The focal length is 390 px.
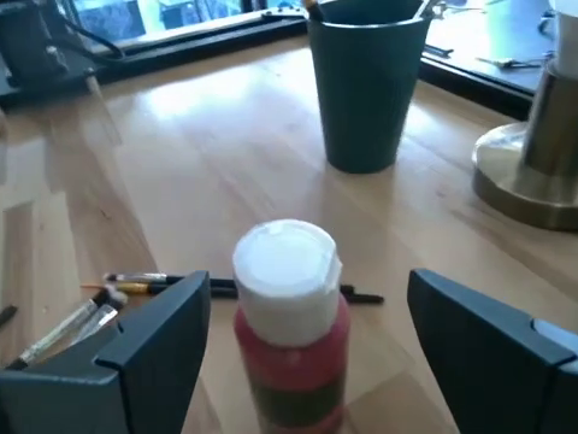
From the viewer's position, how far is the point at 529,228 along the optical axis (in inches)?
9.39

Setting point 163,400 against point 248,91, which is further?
point 248,91

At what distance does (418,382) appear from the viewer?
170 mm

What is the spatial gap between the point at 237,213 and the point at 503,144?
19.0cm

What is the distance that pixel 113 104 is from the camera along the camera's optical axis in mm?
429

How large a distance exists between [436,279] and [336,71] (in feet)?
0.59

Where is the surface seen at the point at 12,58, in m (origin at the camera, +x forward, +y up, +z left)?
(0.422, 0.176, 0.307)

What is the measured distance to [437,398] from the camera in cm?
16.5

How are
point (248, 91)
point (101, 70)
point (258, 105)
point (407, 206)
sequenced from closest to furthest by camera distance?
point (407, 206)
point (258, 105)
point (248, 91)
point (101, 70)

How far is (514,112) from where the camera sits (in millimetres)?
339

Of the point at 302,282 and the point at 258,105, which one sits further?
the point at 258,105

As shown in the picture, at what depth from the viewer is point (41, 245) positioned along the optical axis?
0.835 feet

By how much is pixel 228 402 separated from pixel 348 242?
0.12m

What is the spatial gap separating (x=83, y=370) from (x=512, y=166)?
0.27m

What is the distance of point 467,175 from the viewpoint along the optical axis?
0.929 feet

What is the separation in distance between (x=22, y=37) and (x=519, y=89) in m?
0.50

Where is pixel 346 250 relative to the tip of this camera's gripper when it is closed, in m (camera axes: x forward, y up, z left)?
(0.125, -0.001, -0.026)

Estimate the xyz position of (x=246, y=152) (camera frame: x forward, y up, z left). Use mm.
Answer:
(330, 55, 36)

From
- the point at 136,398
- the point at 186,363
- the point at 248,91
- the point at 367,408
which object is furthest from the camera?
the point at 248,91

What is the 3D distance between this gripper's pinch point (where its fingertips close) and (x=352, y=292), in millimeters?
103

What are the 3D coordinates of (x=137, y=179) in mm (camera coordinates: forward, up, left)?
(309, 30, 121)

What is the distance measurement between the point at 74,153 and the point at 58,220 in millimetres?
99

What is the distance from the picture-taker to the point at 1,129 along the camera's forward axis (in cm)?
39.9

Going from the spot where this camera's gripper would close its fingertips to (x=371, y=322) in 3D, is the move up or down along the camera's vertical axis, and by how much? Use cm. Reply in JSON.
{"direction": "down", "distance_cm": 3.4}

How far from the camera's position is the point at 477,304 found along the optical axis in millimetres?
81

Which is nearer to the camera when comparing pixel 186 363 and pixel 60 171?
pixel 186 363

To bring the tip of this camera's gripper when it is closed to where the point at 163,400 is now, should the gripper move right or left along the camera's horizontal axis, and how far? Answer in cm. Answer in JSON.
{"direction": "left", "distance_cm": 3.1}
